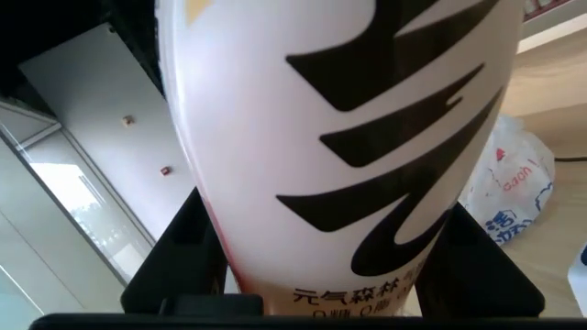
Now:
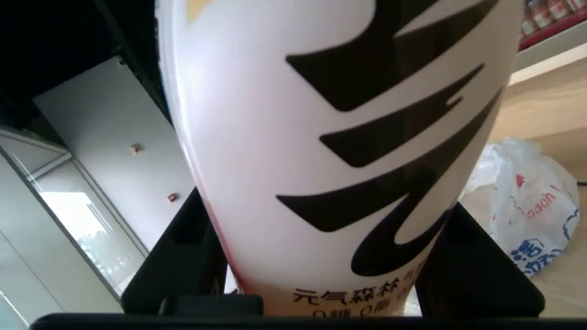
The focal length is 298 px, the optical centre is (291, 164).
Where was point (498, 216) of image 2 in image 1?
[476, 188]
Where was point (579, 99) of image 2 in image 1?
[568, 77]
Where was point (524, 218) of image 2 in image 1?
[500, 190]
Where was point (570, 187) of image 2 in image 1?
[546, 161]
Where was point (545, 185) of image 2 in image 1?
[523, 159]
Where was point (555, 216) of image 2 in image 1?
[529, 189]
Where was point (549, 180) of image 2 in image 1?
[528, 154]
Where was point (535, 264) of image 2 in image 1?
[506, 233]
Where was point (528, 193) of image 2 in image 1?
[507, 167]
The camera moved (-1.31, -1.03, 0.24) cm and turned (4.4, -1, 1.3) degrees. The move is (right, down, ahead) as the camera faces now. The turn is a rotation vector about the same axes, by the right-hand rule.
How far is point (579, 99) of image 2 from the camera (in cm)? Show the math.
Same point in image 1: (568, 77)
Lens distortion: small
With the camera's turn undone = (568, 77) rotated by (-4.4, 1, -1.3) degrees = (570, 94)
Disparity in x = 570 - 579 = -9 px, too small to triangulate
Depth ≈ 50.1 cm
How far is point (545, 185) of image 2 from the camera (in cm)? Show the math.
Same point in image 1: (523, 159)
Lens distortion: small
With the camera's turn undone = (523, 159) rotated by (-4.4, 1, -1.3) degrees = (532, 177)
Disparity in x = 532 - 545 = -13 px
Pixels from centre = 532 - 291 = 241 px
Depth = (focal length * move right - pixels from centre * move ahead) / disparity = (298 * (-1.31) - 241 * 0.24) / (-13) = (-390.38 - 57.84) / (-13) = -448.22 / (-13) = 34.5 cm
